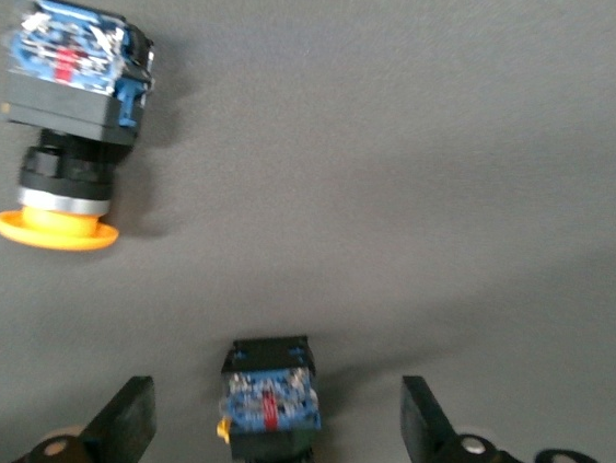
> How far does the camera sit from the spot at pixel <231, 431>? Give it in mm.
Approximately 156 mm.
> Can you tell how far the spot at pixel <385, 281> is from the camera? Give it in mm.
Approximately 178 mm.
> Please report the distance between the lens and the spot at pixel <531, 87>. Give it in mm.
Approximately 165 mm.
> I need the actual distance from the spot at pixel <577, 45> to the spot at pixel <531, 87>, not the on-screen one. Give it in mm.
Approximately 22 mm.
> Need depth of the spot at pixel <577, 45> from the camera. Give it in mm.
Approximately 162 mm.
> What's the range from the camera to the spot at pixel <537, 208>? Give it in mm.
Approximately 174 mm.
> In this photo, does the spot at pixel <313, 171> lie less than 310 mm from the point the shot was taken from? (yes/no)
Yes.
